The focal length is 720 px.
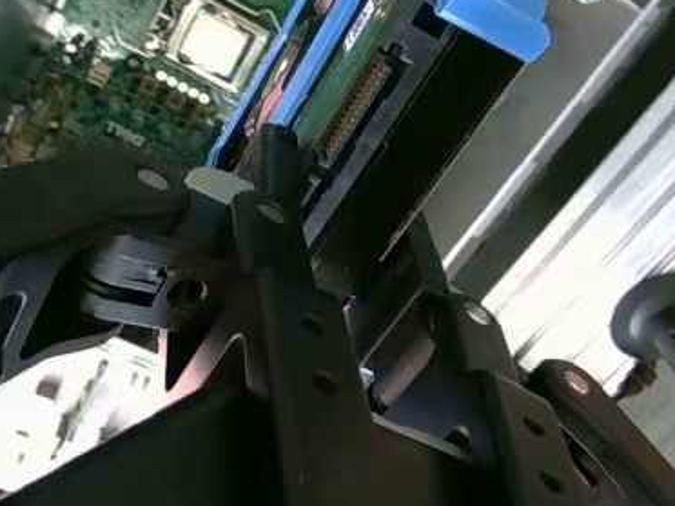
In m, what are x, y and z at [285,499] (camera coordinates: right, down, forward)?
(-0.005, 0.023, 0.066)

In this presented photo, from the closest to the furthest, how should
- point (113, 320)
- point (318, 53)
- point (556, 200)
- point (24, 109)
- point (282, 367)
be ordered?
1. point (282, 367)
2. point (113, 320)
3. point (318, 53)
4. point (556, 200)
5. point (24, 109)

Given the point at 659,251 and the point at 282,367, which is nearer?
the point at 282,367

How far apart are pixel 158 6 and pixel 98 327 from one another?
35.9cm

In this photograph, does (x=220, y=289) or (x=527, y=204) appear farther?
(x=527, y=204)

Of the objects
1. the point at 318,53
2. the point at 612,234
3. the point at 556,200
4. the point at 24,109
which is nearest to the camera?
the point at 318,53

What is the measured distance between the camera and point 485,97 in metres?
0.128

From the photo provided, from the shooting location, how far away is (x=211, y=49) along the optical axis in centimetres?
43.0

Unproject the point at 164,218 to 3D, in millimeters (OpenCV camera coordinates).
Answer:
(-25, -5, 104)

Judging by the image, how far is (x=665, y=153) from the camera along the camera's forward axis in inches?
20.17

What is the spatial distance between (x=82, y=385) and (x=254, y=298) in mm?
540

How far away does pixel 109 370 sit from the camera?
0.566 metres

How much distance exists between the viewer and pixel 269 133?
0.146m

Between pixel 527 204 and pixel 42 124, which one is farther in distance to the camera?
pixel 42 124

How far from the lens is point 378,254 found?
0.460 ft

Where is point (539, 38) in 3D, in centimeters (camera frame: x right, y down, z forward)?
(3.3, -3.5, 12.0)

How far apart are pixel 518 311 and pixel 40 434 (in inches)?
16.31

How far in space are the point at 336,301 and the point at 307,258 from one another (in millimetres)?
12

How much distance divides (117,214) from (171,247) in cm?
1.2

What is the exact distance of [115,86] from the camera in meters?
0.443

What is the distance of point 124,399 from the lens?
592 millimetres

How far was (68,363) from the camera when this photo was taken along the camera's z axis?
0.572 metres

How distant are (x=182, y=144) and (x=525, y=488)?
1.358 ft
